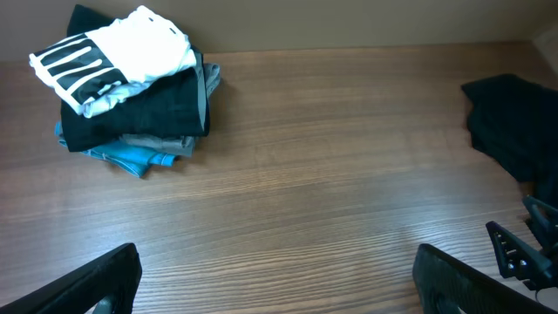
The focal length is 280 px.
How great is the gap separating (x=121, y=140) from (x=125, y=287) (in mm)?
512

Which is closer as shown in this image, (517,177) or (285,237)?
(285,237)

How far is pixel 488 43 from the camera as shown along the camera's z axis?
0.867 meters

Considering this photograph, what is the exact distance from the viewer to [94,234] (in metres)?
0.509

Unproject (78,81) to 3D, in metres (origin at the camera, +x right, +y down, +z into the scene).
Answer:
(-0.309, -0.118, 0.433)

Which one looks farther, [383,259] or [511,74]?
[511,74]

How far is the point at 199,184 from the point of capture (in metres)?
0.571

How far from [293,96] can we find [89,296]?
0.653m

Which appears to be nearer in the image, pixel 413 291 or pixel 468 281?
pixel 468 281

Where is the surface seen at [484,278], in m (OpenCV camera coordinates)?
(0.051, 0.030, 0.069)

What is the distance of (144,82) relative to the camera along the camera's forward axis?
477mm

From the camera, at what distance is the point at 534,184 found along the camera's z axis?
0.669 meters

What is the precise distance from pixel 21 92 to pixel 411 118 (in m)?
0.901

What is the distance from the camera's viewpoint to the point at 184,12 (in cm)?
59.2

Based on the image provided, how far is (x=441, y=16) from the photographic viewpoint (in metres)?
0.732

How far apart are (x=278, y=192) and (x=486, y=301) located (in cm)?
52.5

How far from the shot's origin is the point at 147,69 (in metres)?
0.473
